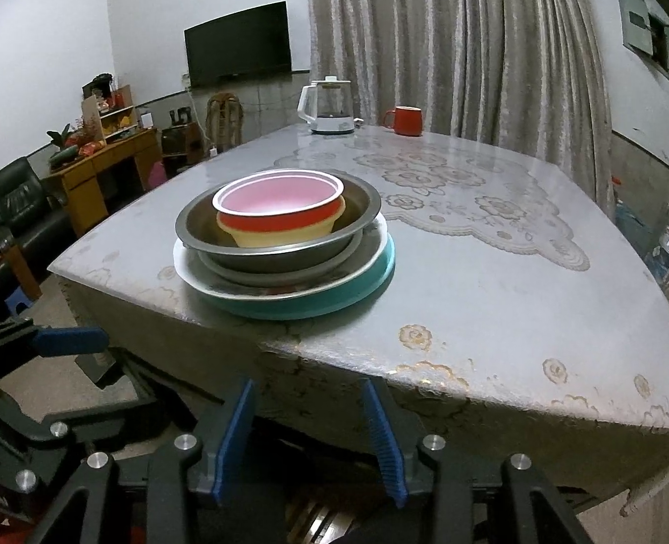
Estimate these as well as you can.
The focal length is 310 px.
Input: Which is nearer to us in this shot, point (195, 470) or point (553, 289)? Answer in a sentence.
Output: Point (195, 470) is nearer.
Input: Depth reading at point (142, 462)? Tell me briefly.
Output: Approximately 5.8 centimeters.
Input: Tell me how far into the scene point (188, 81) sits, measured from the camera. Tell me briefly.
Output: Estimated at 216.9 centimeters.
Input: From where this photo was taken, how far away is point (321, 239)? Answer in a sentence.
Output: The depth is 20.1 centimeters.
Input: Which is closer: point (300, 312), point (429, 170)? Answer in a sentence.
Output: Point (300, 312) is closest.
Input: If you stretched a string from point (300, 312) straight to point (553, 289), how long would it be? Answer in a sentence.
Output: The distance is about 27.3 centimeters.
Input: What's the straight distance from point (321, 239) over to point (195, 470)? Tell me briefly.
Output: About 16.1 centimeters, straight-line.
